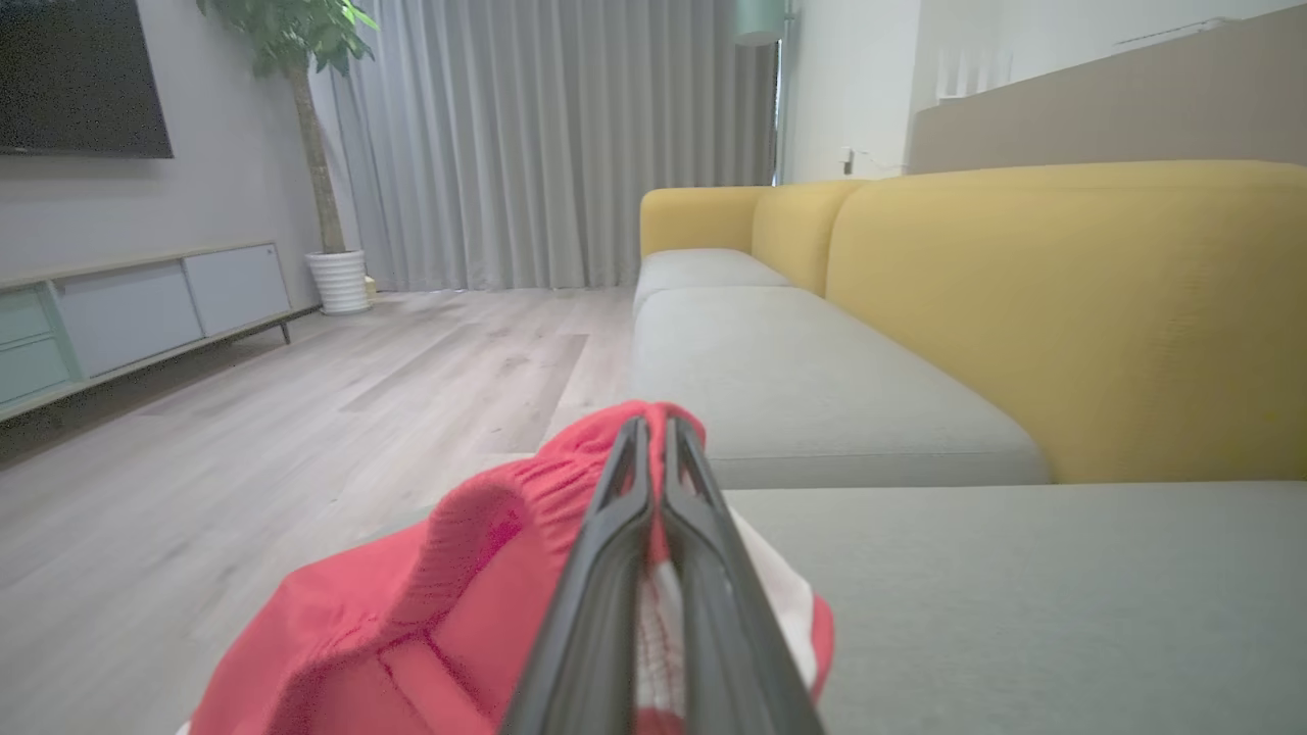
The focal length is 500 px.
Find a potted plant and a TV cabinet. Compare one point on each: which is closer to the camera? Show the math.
Potted plant: at (337, 276), depth ≈ 296.2 cm
TV cabinet: at (124, 307), depth ≈ 161.4 cm
Comparison: 161.4 < 296.2
Closer: TV cabinet
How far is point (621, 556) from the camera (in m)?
0.07
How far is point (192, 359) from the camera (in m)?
2.21
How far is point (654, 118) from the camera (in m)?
3.43
